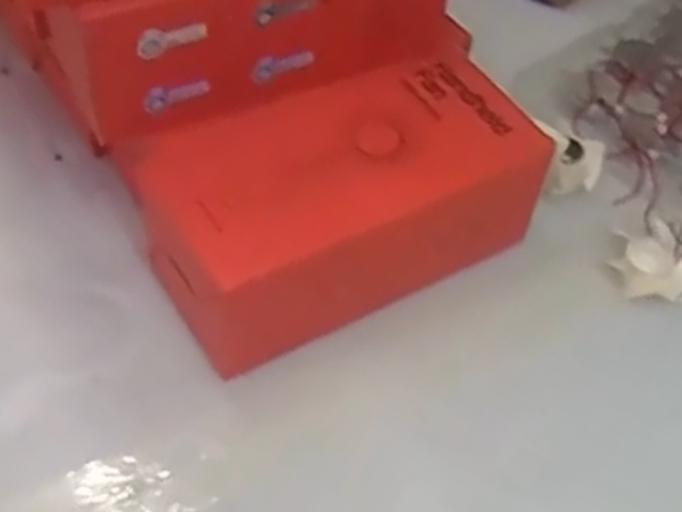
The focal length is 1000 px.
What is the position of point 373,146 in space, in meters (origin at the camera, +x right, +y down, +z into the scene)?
(0.015, -0.052, 0.475)

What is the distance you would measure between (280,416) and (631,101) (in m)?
0.29

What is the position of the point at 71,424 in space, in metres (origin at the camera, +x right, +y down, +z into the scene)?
(-0.124, 0.078, 0.452)

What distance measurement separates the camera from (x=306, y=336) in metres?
0.48

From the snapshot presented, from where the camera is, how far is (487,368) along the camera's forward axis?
49.6 centimetres

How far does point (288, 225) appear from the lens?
44.4cm

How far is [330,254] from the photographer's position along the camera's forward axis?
17.64 inches

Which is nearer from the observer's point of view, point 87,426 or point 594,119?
point 87,426

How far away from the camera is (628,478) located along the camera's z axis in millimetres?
469

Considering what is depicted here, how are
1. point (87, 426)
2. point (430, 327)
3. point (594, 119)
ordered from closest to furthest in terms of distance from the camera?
point (87, 426) → point (430, 327) → point (594, 119)

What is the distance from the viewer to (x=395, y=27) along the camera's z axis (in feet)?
1.61

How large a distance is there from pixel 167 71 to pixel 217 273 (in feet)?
0.32

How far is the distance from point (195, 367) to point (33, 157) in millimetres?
172

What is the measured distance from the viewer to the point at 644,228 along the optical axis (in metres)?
0.54

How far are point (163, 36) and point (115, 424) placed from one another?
17.7 cm

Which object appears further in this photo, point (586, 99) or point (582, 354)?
point (586, 99)

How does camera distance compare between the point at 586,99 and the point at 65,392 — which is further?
the point at 586,99

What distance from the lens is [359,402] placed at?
18.63 inches

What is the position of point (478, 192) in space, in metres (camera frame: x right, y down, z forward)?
(0.065, -0.030, 0.476)

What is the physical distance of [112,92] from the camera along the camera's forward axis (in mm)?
439

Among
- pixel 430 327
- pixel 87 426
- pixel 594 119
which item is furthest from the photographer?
pixel 594 119

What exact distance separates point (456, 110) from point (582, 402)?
0.15 m

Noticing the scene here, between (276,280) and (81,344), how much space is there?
0.11 meters
